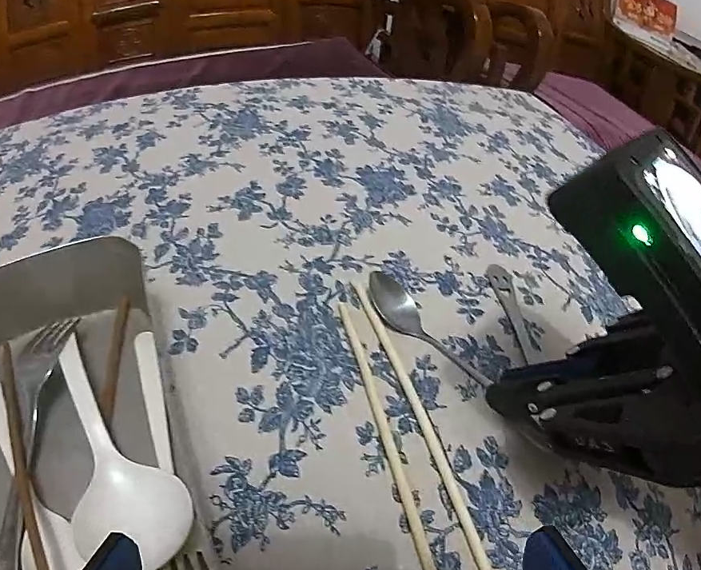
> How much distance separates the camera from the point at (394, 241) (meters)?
~0.356 meters.
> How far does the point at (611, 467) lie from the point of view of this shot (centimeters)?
~14.8 centimeters.
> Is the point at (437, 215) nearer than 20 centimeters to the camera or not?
No.
